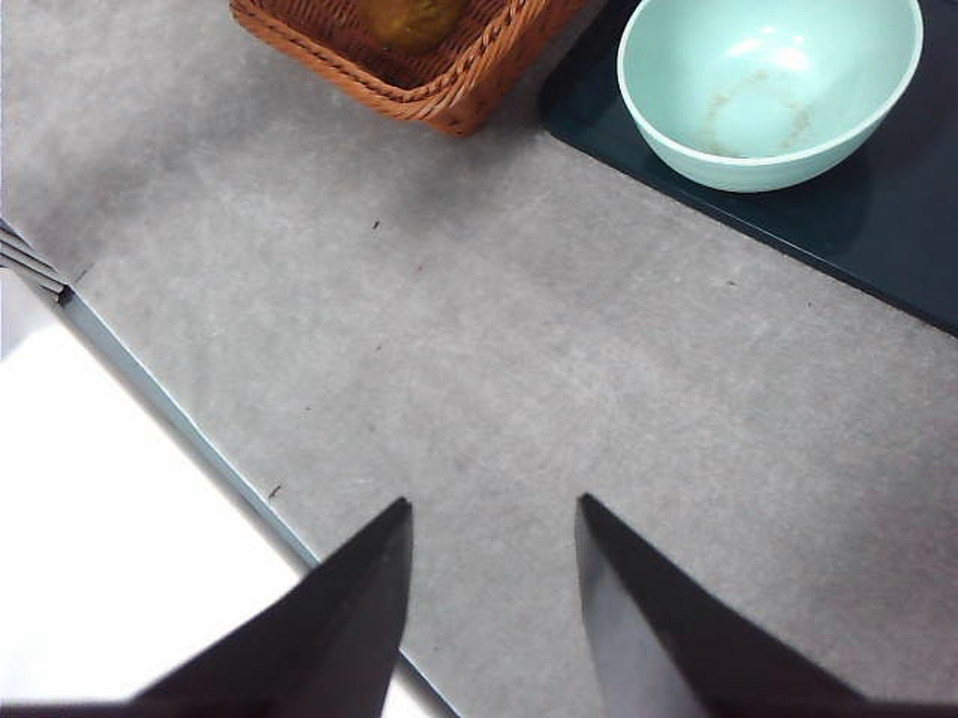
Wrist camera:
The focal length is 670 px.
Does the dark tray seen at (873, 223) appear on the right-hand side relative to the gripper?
Yes.

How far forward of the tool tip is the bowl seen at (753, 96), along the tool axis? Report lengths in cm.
About 26.1 cm.

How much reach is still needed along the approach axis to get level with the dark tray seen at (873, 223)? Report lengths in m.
Close to 0.201 m.

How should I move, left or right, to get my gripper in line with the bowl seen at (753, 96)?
right

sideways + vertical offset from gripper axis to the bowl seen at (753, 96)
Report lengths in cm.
The gripper should go 13.2 cm to the right and 7.1 cm up.

